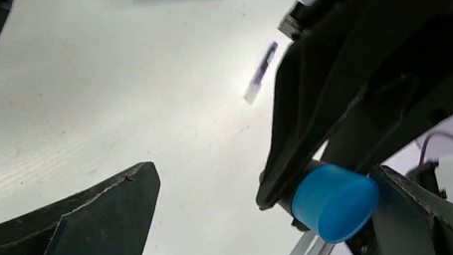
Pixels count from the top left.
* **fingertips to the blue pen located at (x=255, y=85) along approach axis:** 32 centimetres
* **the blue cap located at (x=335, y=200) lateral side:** right
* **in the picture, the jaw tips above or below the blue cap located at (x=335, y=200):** above
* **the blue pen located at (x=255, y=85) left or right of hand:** left
